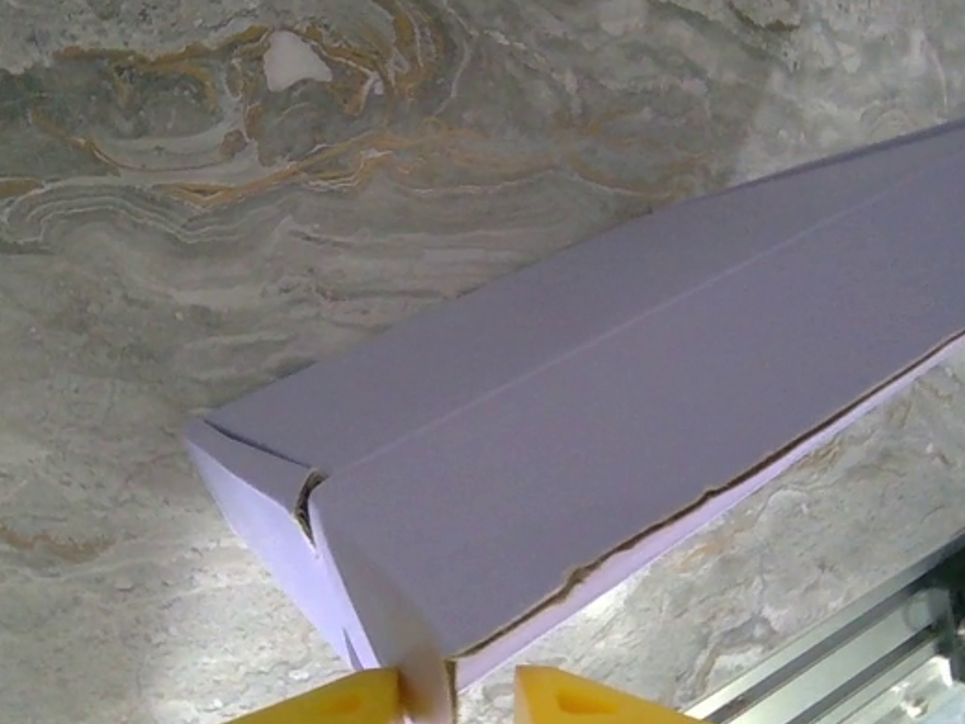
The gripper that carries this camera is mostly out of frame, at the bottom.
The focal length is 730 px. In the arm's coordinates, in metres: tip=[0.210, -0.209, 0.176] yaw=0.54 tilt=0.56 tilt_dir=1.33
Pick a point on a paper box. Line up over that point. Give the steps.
Paper box: pixel (450, 483)
Going straight down, the gripper lands at: (260, 514)
Gap right in the image: about 0.006 m
Gap up in the image: about 0.027 m
Image right, in the arm's axes = (cos(yaw), sin(yaw)) = (cos(0.54), sin(0.54)) = (0.858, 0.514)
Image up, in the arm's axes = (-sin(yaw), cos(yaw)) = (-0.514, 0.858)
Move = gap right * image right + gap up * image up = 0.006 * (0.858, 0.514) + 0.027 * (-0.514, 0.858) = (-0.009, 0.026) m
Goal = tip + move = (0.210, -0.209) + (-0.009, 0.026) = (0.201, -0.183) m
Distance to move = sqrt((-0.009)^2 + 0.026^2) = 0.028 m
Lined up already (within 0.02 m)? 0.028 >= 0.02, so no
